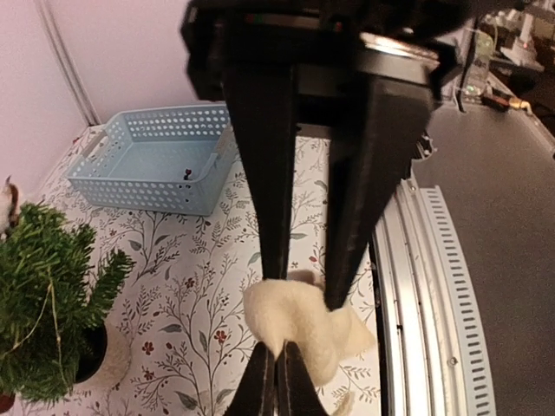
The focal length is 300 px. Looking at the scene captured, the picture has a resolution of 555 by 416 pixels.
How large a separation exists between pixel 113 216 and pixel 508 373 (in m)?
0.643

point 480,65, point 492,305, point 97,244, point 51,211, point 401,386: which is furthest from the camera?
point 480,65

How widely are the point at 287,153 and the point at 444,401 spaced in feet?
1.094

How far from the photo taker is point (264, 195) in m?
0.089

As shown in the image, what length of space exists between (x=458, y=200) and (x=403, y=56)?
1.416 feet

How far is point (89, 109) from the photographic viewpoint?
2.395 ft

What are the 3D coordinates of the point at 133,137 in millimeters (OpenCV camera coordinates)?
(-317, -151, 605)

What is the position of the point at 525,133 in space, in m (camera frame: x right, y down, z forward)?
(0.627, -0.178, 0.539)

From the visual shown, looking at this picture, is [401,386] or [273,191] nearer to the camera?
[273,191]

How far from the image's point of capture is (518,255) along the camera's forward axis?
0.342 meters

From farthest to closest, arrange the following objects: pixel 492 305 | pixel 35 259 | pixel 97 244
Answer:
pixel 97 244
pixel 492 305
pixel 35 259

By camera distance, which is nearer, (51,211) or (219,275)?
(51,211)

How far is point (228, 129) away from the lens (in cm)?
47.0

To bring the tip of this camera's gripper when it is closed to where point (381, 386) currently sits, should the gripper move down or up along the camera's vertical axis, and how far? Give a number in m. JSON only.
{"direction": "down", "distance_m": 0.161}

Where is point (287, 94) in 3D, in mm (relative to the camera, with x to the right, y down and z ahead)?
(4, -32, 81)

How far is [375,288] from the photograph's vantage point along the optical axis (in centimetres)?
35.6

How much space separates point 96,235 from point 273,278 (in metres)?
0.463

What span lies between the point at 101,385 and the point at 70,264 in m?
0.194

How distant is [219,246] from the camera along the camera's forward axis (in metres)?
0.413

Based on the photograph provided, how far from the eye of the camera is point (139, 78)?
66.8 centimetres

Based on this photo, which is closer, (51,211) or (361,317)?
(51,211)

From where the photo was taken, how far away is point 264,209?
90 millimetres

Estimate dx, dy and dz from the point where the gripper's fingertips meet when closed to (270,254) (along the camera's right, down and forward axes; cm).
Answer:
(-0.2, -3.5, 0.2)

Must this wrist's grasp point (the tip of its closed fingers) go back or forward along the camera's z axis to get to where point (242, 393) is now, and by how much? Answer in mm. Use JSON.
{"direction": "back", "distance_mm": 31}

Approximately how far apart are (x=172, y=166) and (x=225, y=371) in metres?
0.386

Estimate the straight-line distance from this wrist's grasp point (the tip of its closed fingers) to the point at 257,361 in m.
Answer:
0.018

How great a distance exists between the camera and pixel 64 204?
510 mm
